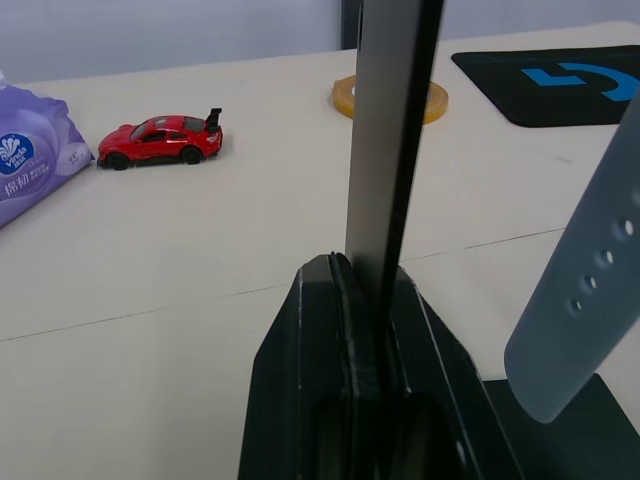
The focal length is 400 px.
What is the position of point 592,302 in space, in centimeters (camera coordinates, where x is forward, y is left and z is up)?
(8.9, -6.2, -1.5)

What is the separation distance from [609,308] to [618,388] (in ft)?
0.363

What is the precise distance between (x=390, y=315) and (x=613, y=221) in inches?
2.14

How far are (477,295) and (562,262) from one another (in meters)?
0.115

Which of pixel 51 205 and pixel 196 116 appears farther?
pixel 196 116

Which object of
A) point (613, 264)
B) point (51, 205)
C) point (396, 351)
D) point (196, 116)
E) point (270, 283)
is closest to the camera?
point (396, 351)

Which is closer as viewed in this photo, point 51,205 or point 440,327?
point 440,327

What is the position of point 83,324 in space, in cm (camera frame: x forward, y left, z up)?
(20.0, 12.1, -4.4)

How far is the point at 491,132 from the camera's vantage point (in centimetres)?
34.5

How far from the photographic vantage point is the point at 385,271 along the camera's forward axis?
0.059 m

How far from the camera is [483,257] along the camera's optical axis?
8.94 inches

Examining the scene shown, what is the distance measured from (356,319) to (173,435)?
0.421ft

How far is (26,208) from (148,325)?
157mm

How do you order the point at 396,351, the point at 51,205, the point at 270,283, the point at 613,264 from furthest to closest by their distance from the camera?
1. the point at 51,205
2. the point at 270,283
3. the point at 613,264
4. the point at 396,351

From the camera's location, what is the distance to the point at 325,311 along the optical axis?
6.8 cm

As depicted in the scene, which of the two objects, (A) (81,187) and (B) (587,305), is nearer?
(B) (587,305)

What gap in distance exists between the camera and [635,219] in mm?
78

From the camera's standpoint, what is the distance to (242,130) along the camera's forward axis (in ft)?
1.189

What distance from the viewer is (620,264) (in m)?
0.081

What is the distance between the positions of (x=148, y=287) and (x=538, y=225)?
9.36 inches

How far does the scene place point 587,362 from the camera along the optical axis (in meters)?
0.096

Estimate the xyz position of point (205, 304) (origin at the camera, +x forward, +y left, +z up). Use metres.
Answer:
(0.208, 0.060, -0.034)

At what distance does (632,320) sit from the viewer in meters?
0.083
